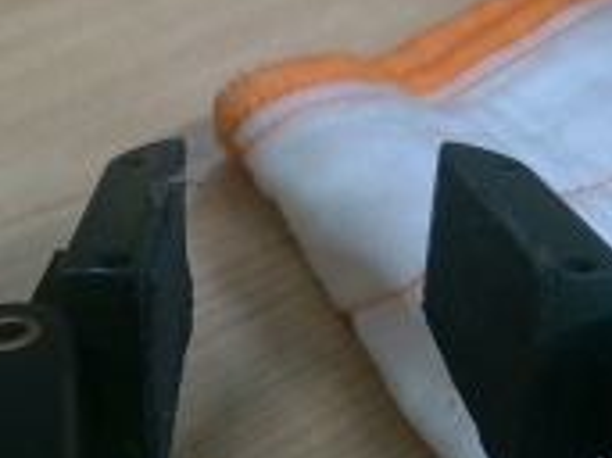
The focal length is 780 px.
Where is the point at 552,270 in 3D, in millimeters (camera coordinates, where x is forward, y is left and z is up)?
(72, -22, -4)

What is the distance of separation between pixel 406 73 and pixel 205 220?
0.185ft

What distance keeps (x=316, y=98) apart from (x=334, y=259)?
0.082ft

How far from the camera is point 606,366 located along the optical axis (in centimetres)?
7.4

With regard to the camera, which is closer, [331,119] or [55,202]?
[331,119]

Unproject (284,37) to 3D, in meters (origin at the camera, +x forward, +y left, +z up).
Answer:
(0.172, 0.005, 0.043)

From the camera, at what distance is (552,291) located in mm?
71

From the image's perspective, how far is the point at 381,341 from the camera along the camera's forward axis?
115mm

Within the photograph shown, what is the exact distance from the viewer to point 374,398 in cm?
13.8

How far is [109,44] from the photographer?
0.161 meters

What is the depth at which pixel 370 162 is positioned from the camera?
0.365ft

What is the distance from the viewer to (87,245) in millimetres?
74

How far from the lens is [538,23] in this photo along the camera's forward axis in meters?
0.181

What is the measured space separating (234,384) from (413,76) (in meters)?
0.077

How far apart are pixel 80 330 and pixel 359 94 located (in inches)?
2.62

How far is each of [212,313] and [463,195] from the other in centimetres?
6.6

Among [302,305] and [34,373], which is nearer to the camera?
[34,373]

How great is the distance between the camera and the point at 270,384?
0.135 metres

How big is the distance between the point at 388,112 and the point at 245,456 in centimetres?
6.0

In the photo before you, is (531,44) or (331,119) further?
(531,44)

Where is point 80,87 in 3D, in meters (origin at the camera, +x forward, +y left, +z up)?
(0.154, 0.046, 0.029)

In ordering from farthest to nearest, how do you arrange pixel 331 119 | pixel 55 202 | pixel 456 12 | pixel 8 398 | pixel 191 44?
pixel 456 12 → pixel 191 44 → pixel 55 202 → pixel 331 119 → pixel 8 398

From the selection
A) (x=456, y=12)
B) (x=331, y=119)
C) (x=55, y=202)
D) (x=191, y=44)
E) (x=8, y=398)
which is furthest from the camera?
(x=456, y=12)
